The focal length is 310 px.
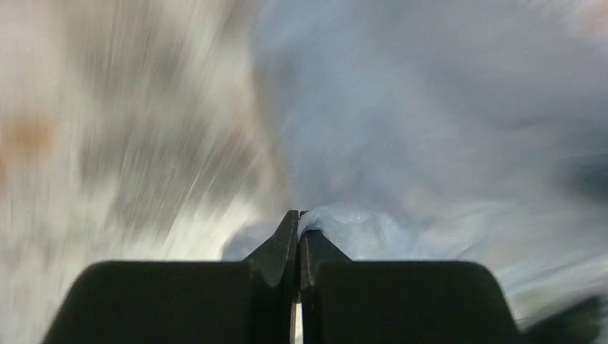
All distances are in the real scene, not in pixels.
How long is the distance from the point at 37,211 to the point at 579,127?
51.1 centimetres

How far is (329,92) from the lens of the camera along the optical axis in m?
0.284

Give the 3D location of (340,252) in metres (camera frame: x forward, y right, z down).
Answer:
(0.091, 0.010, 0.023)

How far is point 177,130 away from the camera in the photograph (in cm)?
24.7

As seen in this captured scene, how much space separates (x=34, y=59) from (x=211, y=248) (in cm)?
18.8

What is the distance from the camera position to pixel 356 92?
0.955ft

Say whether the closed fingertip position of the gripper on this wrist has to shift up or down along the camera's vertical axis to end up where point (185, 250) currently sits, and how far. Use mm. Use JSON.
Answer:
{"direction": "down", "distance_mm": 45}

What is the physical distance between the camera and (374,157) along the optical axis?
306 mm

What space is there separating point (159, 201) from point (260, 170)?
86 millimetres

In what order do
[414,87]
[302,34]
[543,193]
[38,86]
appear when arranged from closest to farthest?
[38,86] → [302,34] → [414,87] → [543,193]

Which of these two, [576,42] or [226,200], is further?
[576,42]

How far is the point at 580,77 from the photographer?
0.319 meters

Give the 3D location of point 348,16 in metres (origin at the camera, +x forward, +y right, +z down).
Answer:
(0.271, 0.038, -0.141)

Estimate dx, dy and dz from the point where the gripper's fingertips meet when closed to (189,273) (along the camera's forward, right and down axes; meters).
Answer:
(-0.115, -0.011, -0.008)

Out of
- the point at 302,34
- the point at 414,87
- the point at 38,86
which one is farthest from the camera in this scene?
the point at 414,87

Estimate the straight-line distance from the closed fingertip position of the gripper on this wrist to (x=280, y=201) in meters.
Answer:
0.134

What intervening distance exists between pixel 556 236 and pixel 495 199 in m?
0.095

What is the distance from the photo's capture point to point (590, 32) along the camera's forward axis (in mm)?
313

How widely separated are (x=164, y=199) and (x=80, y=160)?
65mm

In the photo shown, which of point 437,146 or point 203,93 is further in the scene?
point 437,146

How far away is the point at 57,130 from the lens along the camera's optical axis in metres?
0.222

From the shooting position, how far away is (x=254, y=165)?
270 mm

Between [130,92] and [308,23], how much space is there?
0.157m

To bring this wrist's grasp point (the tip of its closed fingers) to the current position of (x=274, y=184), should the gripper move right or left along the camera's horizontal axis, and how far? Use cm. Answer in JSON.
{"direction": "left", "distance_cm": 2.6}

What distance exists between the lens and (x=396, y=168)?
31.3 centimetres

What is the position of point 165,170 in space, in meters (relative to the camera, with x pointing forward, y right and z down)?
(0.248, -0.113, -0.004)

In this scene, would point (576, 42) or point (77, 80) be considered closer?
point (77, 80)
